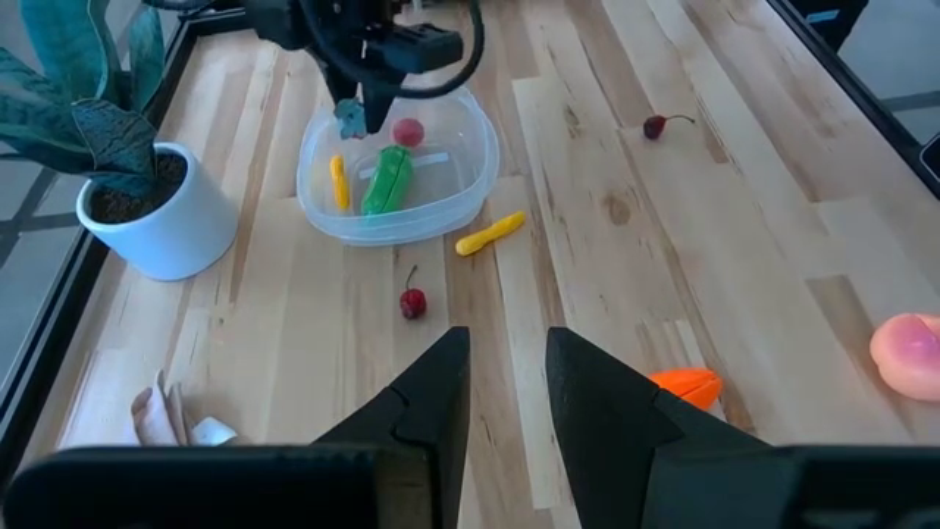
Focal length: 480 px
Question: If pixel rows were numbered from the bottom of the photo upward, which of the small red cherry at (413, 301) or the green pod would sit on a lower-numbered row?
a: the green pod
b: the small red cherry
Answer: b

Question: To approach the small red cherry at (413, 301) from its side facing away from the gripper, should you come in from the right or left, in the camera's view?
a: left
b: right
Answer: a

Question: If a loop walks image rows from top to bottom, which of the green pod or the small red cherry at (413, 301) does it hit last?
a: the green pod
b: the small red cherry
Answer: b

